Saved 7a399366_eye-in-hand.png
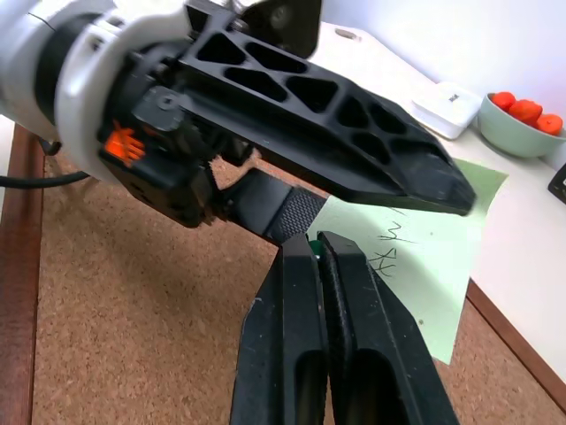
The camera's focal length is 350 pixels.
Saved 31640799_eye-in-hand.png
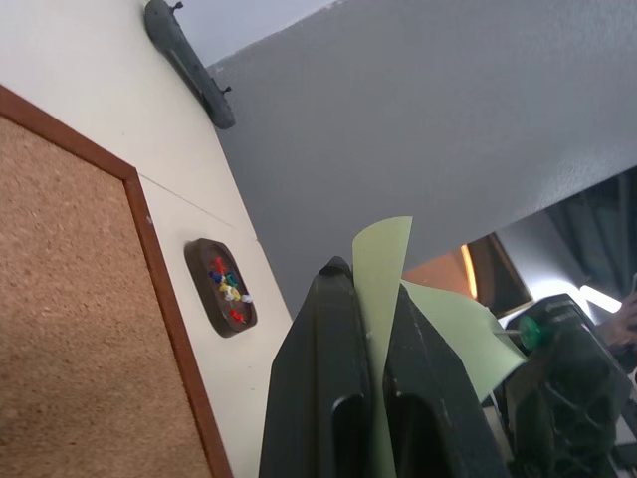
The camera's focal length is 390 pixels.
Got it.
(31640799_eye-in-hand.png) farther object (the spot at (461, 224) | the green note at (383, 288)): The spot at (461, 224)
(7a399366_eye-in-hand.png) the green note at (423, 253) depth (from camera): 12.1 centimeters
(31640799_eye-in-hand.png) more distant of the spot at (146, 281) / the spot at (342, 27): The spot at (342, 27)
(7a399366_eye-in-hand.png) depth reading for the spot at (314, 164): 8.4 centimeters
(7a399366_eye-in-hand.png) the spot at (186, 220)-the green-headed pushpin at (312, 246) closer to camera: The green-headed pushpin at (312, 246)
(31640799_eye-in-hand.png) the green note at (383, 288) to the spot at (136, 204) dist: 22.9 centimeters
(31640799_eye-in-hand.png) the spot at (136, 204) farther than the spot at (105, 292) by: 7.1 centimeters
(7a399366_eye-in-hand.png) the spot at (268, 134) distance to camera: 8.8 centimeters
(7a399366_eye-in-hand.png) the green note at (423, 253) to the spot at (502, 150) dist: 51.7 centimeters
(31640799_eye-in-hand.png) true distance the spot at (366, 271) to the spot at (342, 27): 72.2 centimeters
